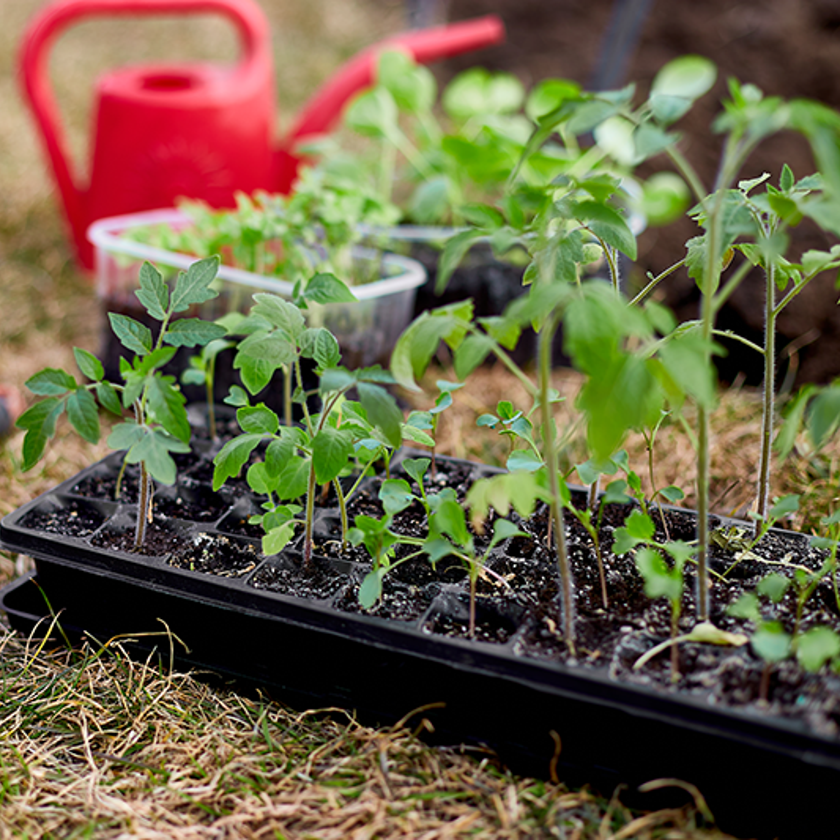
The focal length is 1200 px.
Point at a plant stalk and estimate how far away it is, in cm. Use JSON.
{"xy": [555, 479], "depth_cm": 42.4}
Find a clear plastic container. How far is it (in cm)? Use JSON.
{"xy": [240, 286], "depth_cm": 65.3}
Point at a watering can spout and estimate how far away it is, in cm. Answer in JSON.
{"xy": [364, 78], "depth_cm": 82.9}
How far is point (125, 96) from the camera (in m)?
0.822
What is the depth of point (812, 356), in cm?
78.5
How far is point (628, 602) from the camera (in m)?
0.467
